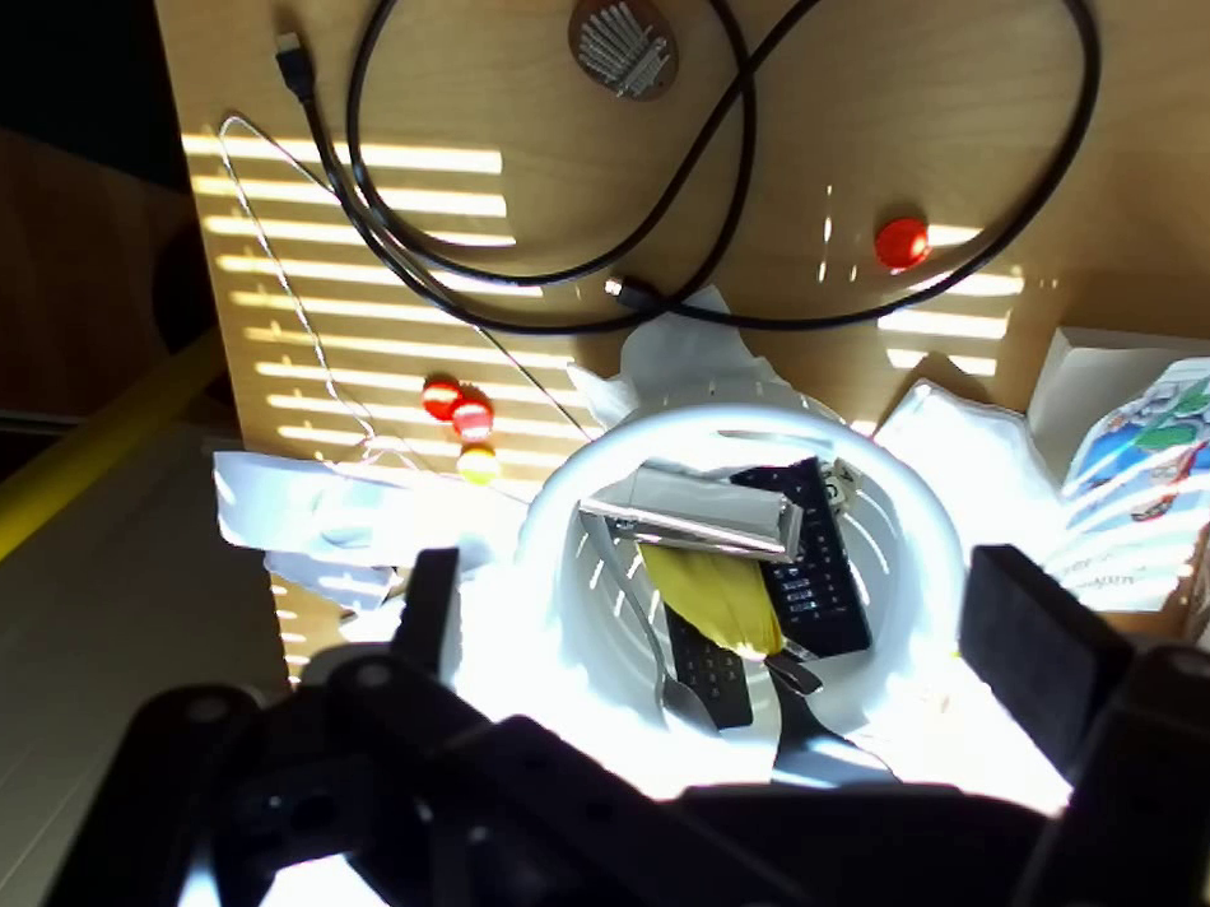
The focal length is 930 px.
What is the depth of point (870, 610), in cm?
58.6
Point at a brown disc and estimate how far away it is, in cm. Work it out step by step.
Pixel: (624, 50)
Edges: (571, 50), (676, 50)
Apparent span = 676 - 571 = 105 px
True span ~ 6.2 cm
Distance = focal length * true span / apparent span = 930 * 6.2 / 105 = 54.9 cm
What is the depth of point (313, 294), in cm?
68.0
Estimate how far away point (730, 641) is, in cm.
58.1
